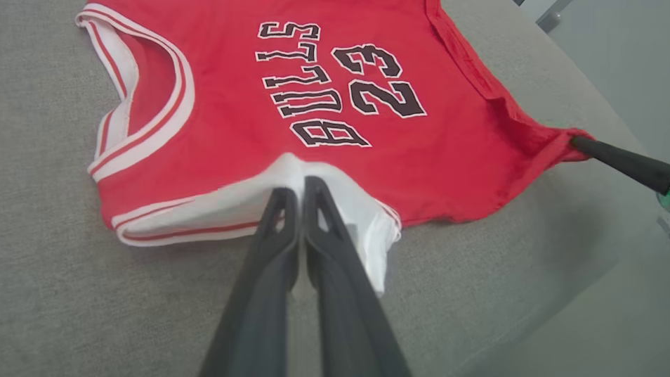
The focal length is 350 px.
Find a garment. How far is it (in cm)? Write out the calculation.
Location: (290, 78)
Edges: (117, 90), (572, 160)
Apparent size = √((572 − 117)² + (160 − 90)²) = 460 px
Physical size ≈ 40.8 cm
Depth = focal length × physical size ÷ apparent size = 350 × 40.8 ÷ 460 = 31.0 cm
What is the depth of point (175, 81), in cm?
25.8
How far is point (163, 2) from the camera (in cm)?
30.4
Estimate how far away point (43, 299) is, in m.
0.18
